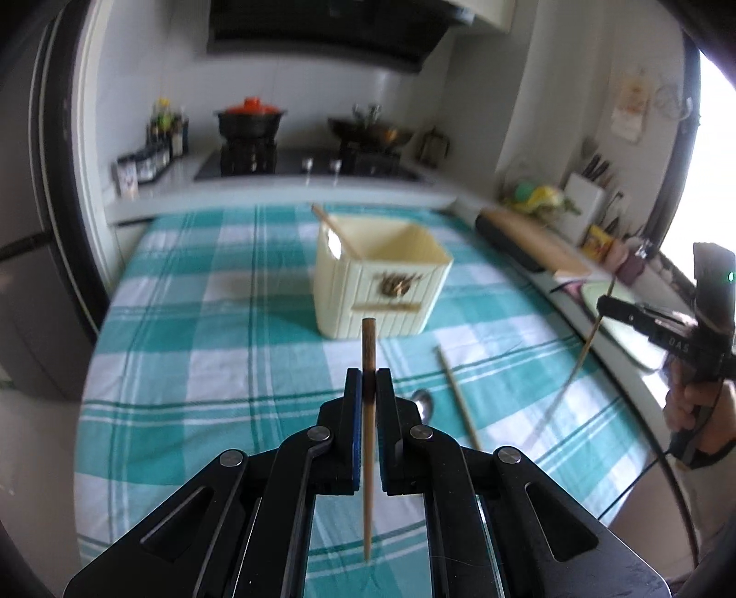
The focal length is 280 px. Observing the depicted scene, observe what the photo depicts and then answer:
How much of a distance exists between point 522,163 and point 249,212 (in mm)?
992

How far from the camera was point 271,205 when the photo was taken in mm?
664

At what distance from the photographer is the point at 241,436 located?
0.254 meters

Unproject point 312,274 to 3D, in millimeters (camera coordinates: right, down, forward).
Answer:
(-93, -53, 488)

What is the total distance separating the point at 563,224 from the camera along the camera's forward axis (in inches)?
33.38

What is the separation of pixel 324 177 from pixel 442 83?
913mm

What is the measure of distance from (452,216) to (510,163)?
0.397 meters

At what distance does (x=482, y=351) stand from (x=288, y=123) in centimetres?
113.5

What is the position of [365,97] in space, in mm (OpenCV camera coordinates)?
(-4, -912, 1010)

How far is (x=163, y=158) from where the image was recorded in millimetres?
657

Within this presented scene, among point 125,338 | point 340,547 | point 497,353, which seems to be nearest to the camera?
point 340,547

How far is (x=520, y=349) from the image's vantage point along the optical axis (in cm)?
43.6

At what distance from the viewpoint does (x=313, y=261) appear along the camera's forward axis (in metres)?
0.519

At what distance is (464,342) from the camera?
0.429 m

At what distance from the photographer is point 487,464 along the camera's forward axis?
0.202 feet

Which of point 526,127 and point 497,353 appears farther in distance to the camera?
point 526,127

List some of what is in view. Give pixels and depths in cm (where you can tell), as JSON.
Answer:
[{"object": "wooden chopstick", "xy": [368, 350]}, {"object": "teal checked cloth", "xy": [207, 350], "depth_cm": 32.5}, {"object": "cream utensil holder", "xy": [380, 281], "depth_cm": 32.9}, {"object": "spoon", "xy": [423, 405]}]

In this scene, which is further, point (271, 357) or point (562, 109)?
point (562, 109)
